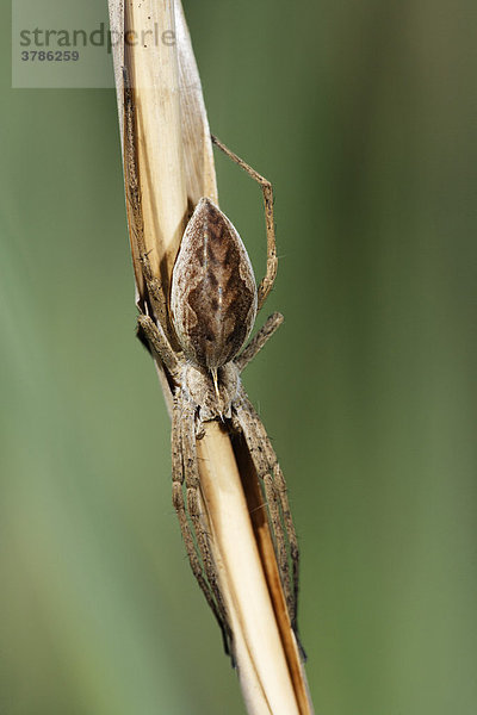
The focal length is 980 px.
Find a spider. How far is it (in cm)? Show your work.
Location: (215, 365)
Edge pixels: (124, 84), (229, 651)
Span in pixels = sqrt((229 - 124)^2 + (651 - 84)^2) = 577 px
True span ≈ 4.0 cm
Distance = focal length * true span / span in pixels = 980 * 4.0 / 577 = 6.8 cm
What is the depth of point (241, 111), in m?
0.072
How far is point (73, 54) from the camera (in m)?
0.068
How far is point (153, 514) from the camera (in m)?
0.077
